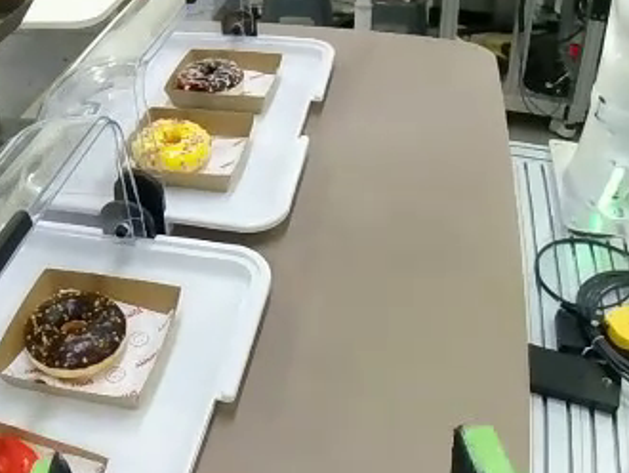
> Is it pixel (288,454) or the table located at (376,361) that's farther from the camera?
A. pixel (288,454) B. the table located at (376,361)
B. the table located at (376,361)
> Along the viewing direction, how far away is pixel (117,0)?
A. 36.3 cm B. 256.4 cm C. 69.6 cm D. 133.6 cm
D. 133.6 cm
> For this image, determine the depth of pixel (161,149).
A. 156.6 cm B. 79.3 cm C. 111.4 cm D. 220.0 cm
B. 79.3 cm
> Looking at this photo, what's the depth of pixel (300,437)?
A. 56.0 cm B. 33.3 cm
A. 56.0 cm
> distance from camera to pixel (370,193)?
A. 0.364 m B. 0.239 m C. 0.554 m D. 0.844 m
D. 0.844 m
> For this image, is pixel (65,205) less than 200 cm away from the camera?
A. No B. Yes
B. Yes
